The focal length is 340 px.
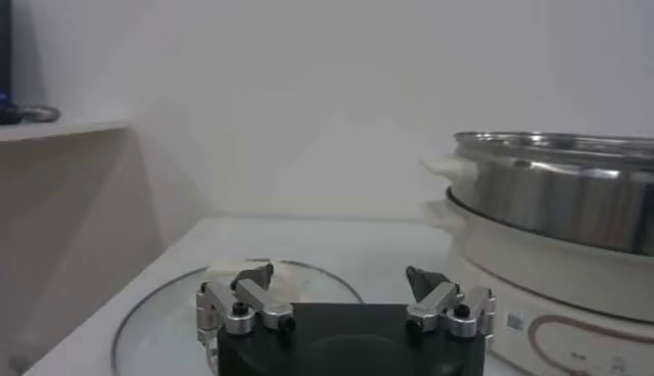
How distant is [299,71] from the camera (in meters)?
0.69

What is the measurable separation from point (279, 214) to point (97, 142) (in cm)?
44.1

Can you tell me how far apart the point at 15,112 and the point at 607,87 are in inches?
41.61

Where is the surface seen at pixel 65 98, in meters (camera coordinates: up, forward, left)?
(0.199, 0.731, 0.578)

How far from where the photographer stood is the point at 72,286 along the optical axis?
0.85 meters

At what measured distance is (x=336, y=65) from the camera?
688 mm

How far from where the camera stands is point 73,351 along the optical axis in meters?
0.36

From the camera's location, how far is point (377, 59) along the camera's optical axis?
2.238ft

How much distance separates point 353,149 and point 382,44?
8.65 inches

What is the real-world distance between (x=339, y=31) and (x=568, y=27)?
44.4 cm

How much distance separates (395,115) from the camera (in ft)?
2.31

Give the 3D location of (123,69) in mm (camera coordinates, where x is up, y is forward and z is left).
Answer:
(255, 711, 439)

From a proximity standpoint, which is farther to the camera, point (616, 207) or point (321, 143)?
point (321, 143)

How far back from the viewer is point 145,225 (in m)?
0.79

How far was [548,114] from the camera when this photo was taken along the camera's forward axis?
68.2 centimetres

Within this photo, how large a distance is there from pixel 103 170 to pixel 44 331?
19.80 inches

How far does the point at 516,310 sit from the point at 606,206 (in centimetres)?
12.7

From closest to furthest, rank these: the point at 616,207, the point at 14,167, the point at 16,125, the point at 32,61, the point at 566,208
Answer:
1. the point at 616,207
2. the point at 566,208
3. the point at 16,125
4. the point at 32,61
5. the point at 14,167

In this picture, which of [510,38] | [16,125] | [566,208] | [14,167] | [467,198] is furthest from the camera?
[14,167]

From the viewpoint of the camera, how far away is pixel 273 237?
65.4 centimetres

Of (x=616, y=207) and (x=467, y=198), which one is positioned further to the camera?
(x=467, y=198)

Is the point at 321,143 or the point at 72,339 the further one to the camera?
the point at 321,143

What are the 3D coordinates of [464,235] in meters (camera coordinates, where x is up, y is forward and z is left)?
(-0.050, 0.368, -0.149)
